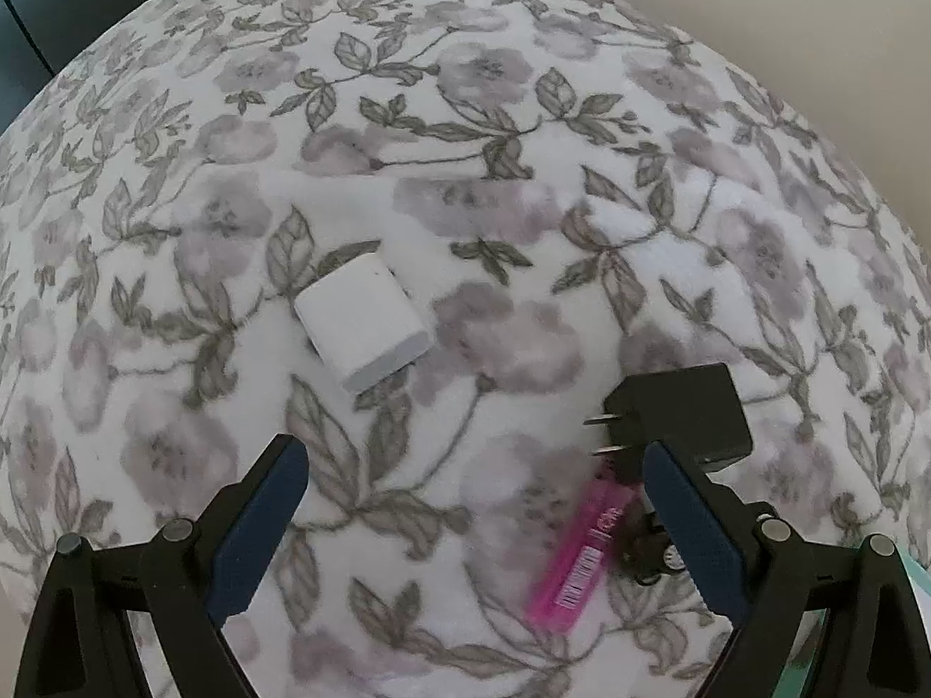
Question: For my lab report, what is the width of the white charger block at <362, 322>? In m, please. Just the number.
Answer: 0.041

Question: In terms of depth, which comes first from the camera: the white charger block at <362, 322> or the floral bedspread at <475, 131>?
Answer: white charger block

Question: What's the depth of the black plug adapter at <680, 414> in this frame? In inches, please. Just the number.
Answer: 5.6

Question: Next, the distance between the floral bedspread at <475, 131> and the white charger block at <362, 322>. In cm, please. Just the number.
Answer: 13.1

